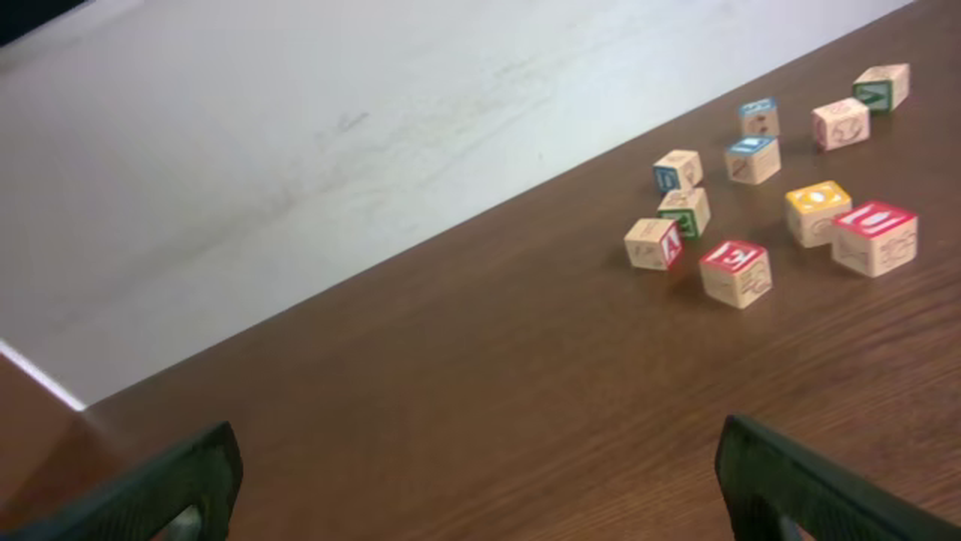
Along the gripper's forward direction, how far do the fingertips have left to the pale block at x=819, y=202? 24.4cm
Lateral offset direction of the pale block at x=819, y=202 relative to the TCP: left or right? Right
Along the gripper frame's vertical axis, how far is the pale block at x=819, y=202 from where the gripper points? 2.9cm down
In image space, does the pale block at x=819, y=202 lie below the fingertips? No
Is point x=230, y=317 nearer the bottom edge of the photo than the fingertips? No
